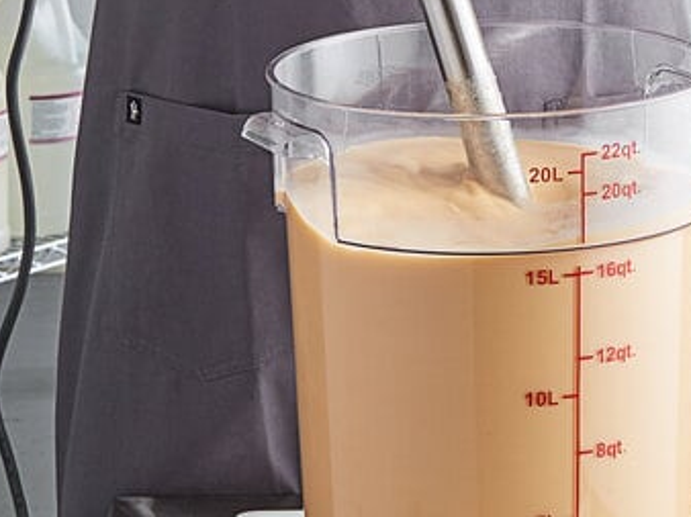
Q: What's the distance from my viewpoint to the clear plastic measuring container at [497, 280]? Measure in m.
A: 2.33 m
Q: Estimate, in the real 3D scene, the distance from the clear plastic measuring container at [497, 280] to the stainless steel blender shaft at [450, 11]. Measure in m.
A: 0.21 m
